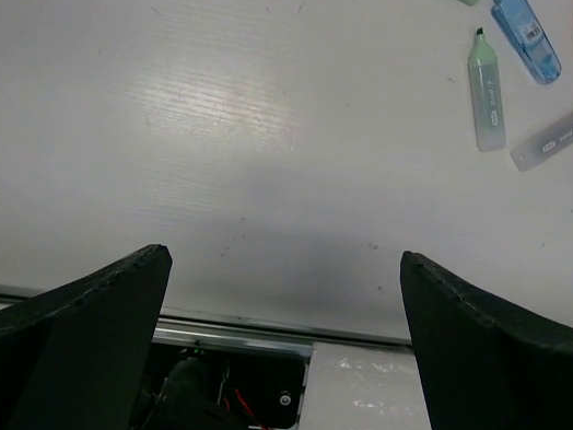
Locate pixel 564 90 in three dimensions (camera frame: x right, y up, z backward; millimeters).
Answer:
(250, 112, -374)

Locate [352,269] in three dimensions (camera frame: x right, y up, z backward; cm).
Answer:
(6.0, -4.9, -38.9)

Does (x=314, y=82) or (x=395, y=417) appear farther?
(x=395, y=417)

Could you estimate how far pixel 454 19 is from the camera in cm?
35.8

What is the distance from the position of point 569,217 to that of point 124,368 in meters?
0.417

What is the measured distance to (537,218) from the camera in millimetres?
391

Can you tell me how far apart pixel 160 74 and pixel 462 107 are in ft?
0.851

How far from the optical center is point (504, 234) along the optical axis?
0.392m

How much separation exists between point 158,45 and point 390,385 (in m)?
0.365

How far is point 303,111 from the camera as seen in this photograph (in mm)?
364

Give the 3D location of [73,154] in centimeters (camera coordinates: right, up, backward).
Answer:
(-17.6, 5.0, -35.8)

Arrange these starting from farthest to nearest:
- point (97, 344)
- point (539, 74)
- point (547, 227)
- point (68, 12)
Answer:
point (547, 227)
point (539, 74)
point (68, 12)
point (97, 344)

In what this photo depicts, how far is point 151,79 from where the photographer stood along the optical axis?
35.2 cm

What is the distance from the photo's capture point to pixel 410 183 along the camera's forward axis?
37.9 centimetres

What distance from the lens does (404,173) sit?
377mm

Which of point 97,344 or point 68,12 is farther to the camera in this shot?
point 68,12

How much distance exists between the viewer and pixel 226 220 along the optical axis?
0.375m

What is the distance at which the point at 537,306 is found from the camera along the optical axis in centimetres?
40.6

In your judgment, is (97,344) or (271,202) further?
(271,202)

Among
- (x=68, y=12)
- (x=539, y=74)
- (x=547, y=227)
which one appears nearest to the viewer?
(x=68, y=12)

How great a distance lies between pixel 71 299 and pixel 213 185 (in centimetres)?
27.7

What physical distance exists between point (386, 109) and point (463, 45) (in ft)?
0.284

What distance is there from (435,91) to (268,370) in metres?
0.289
